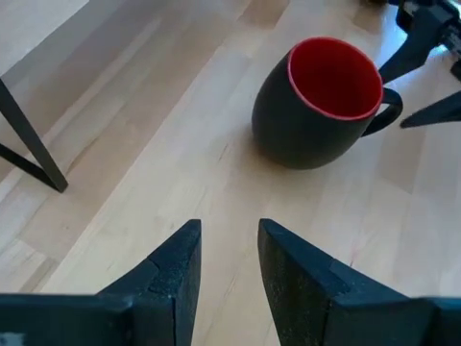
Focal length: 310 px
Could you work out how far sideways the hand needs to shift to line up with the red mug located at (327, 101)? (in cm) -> right 12
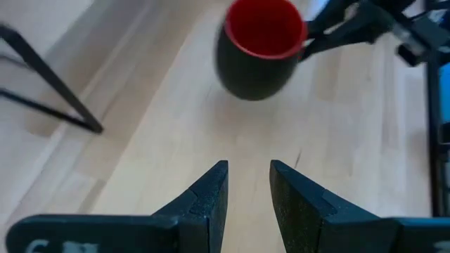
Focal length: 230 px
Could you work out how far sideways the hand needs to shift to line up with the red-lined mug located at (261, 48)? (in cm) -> right 3
